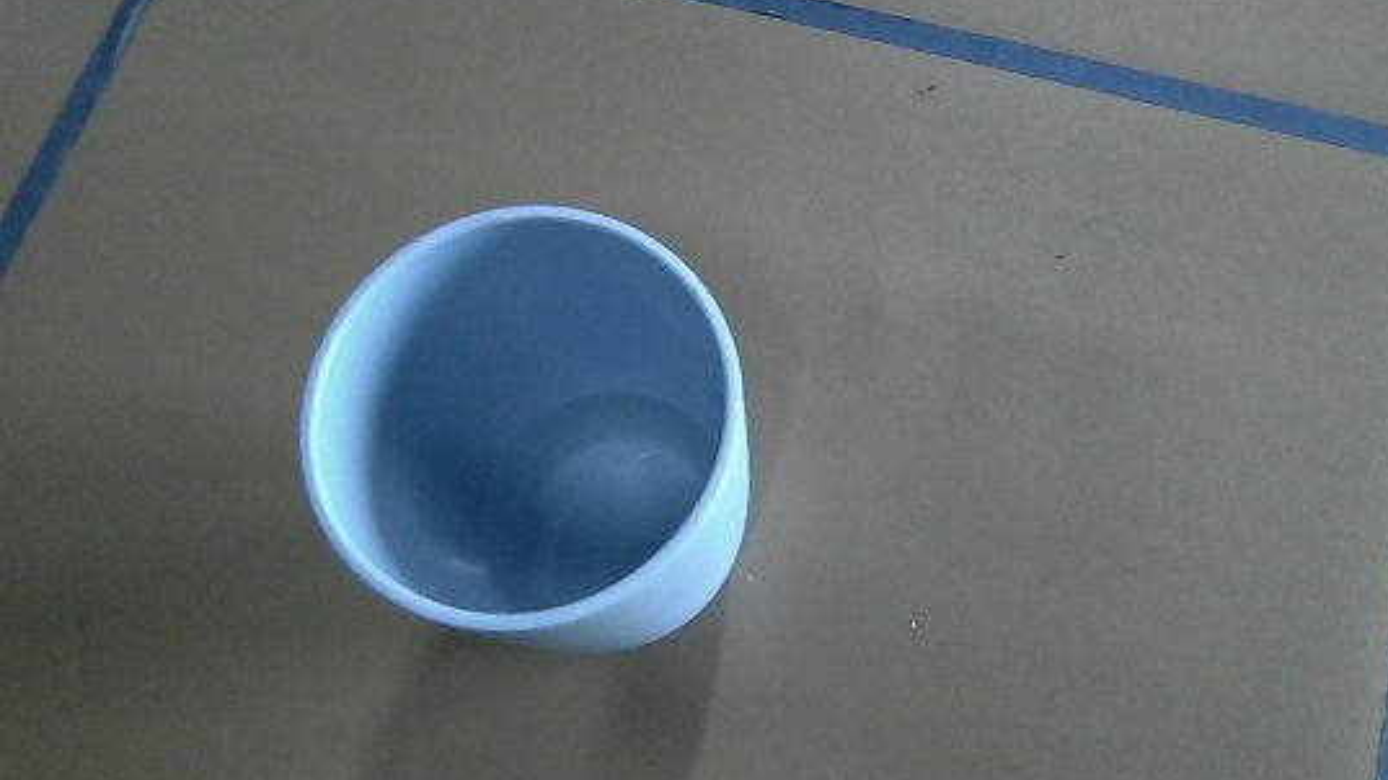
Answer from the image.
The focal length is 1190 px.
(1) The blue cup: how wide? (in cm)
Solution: 8.0 cm
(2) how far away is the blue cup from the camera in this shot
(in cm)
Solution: 30.1 cm
